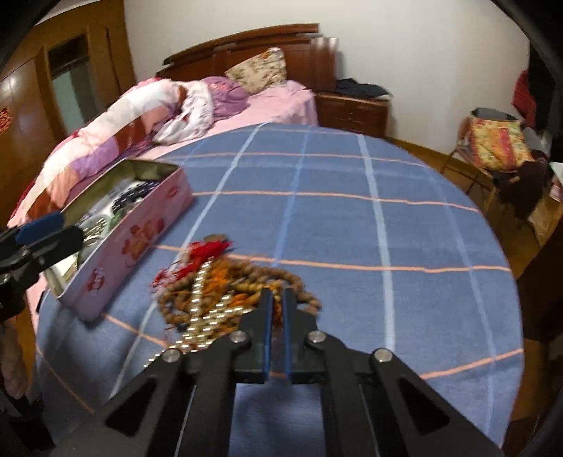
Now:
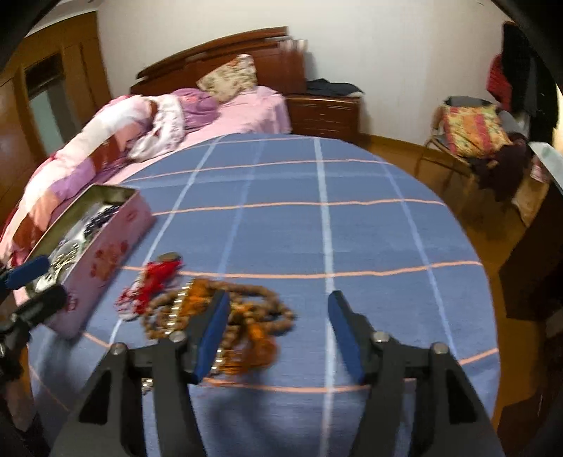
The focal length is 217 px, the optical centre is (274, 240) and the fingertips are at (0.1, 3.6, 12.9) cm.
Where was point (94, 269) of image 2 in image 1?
[126, 246]
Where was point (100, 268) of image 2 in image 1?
[133, 245]
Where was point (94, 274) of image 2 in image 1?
[126, 251]
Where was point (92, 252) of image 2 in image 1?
[125, 227]
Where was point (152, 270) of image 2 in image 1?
[197, 251]
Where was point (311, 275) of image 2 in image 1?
[368, 267]
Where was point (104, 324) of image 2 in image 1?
[134, 307]
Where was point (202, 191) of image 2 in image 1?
[248, 174]
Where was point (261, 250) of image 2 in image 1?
[318, 239]
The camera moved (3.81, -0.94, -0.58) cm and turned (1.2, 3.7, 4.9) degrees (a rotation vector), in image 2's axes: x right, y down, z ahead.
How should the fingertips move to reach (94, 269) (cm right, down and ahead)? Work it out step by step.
Match in image 1: (126, 246)
Lens distortion: too large to triangulate
Estimated depth ≈ 16.8 cm
Right of the camera ≈ -19.0 cm
Down from the camera ≈ 3.1 cm
From the fingertips = (right, down, depth) − fingertips = (-19.0, 3.1, 16.8) − (0.1, 3.6, 12.9) = (-19.1, -0.5, 3.9) cm
Would closing now pinch that exact spot? no
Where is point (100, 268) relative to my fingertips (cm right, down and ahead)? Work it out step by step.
Match in image 1: (133, 245)
Lens distortion: too large to triangulate
Estimated depth ≈ 17.7 cm
Right of the camera ≈ -18.8 cm
Down from the camera ≈ 3.0 cm
From the fingertips = (right, down, depth) − fingertips = (-18.8, 3.0, 17.7) − (0.1, 3.6, 12.9) = (-18.9, -0.6, 4.8) cm
Would closing now pinch that exact spot? no
